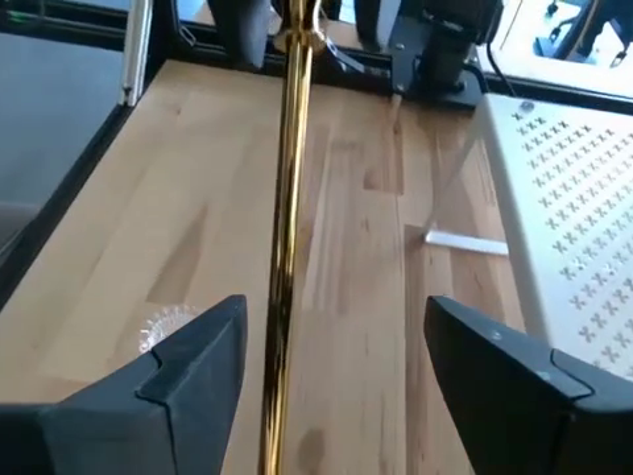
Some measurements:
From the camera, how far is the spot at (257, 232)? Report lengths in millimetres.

The distance between the lens and the spot at (257, 232) is 400 mm.

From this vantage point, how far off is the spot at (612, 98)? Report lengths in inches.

The distance between the lens and the spot at (612, 98) is 24.0 in.

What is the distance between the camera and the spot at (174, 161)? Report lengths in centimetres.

Measured from the camera, the spot at (174, 161) is 44.5 cm away.

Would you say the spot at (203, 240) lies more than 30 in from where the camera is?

no

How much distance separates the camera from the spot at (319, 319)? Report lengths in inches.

The camera sees the spot at (319, 319) at a depth of 13.8 in.

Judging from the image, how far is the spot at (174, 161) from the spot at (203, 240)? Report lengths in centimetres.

The spot at (174, 161) and the spot at (203, 240) are 11.3 cm apart.

